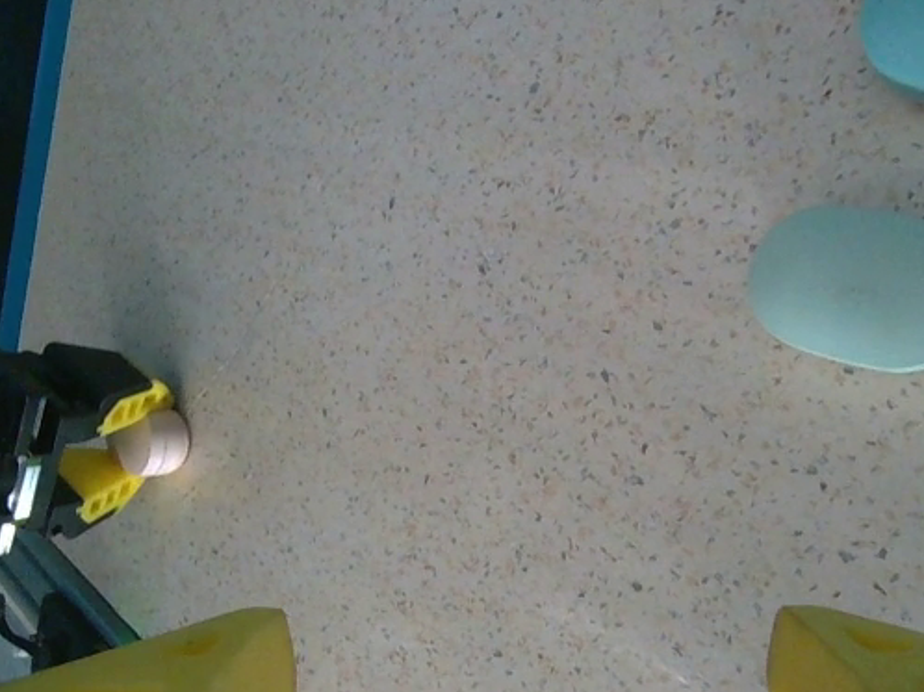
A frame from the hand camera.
Q1. I need the offset from my fingertips to the mint oval case at (867, 286) along my own left/right, up/down and forward/back axes.
A1. Right by 8.8 cm; up by 1.0 cm; forward by 11.0 cm.

